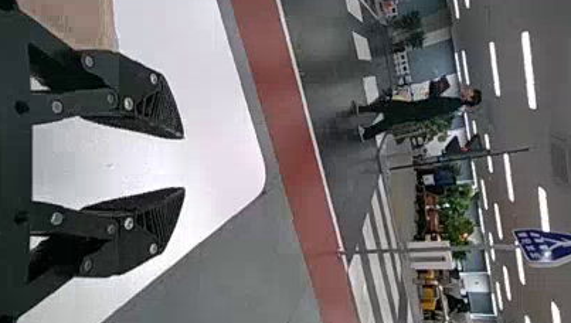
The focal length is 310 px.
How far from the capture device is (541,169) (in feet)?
17.11

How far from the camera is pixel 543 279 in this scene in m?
5.97

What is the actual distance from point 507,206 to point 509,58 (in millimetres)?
4151

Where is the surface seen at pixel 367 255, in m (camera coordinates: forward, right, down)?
(4.211, 1.132, 1.298)

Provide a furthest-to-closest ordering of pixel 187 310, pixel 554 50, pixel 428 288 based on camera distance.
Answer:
pixel 428 288, pixel 554 50, pixel 187 310

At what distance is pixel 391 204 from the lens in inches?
264.32

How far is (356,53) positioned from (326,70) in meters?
2.69

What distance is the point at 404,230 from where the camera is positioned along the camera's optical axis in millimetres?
7807

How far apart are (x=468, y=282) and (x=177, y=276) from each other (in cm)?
1386.9

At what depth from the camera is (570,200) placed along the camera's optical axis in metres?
4.31

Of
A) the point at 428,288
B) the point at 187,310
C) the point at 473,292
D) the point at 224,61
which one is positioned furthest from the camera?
the point at 473,292

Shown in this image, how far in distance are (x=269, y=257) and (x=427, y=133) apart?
7.47 meters

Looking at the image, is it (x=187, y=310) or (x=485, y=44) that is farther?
(x=485, y=44)

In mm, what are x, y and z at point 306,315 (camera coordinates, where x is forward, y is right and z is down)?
(2287, 159, 1150)

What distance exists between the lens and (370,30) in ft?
29.41

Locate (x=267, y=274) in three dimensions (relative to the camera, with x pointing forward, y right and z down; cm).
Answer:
(188.8, -11.3, 69.2)

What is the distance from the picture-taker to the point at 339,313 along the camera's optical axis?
114.98 inches

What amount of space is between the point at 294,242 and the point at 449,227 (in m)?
9.43

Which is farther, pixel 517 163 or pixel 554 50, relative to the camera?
pixel 517 163

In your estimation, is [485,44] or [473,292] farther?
[473,292]

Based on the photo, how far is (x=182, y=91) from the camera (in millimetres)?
322

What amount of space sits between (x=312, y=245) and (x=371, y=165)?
3.50m

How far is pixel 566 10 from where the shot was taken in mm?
3613
